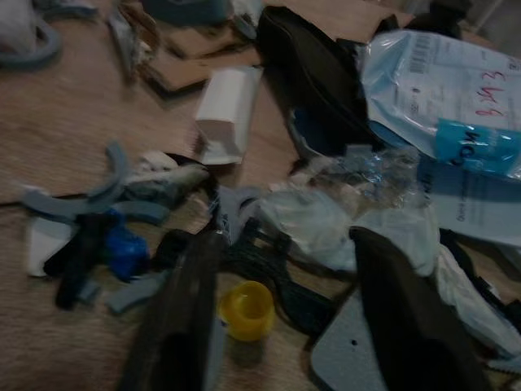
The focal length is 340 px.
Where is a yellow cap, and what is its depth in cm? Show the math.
Position in the image: (246, 309)
Endpoints: (246, 281), (246, 341)
Apparent span = 341 - 281 = 60 px
True span: about 3.0 cm
Depth = focal length * true span / apparent span = 340 * 3.0 / 60 = 17.0 cm
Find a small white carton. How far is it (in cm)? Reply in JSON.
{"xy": [228, 101], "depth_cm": 25.4}
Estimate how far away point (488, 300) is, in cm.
21.4
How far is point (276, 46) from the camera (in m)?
0.326
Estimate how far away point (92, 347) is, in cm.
15.9
